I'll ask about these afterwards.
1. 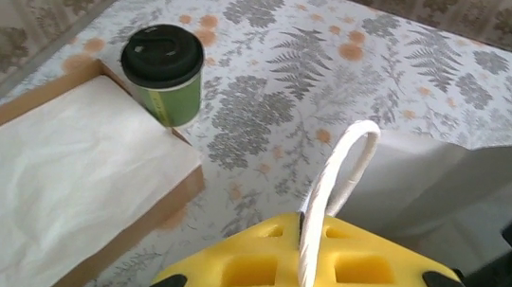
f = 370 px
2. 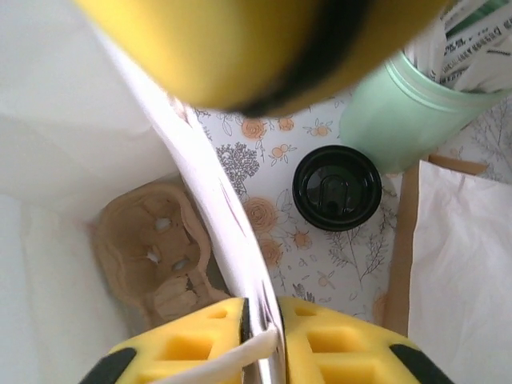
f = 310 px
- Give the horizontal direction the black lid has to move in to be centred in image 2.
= left
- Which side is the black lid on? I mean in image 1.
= left
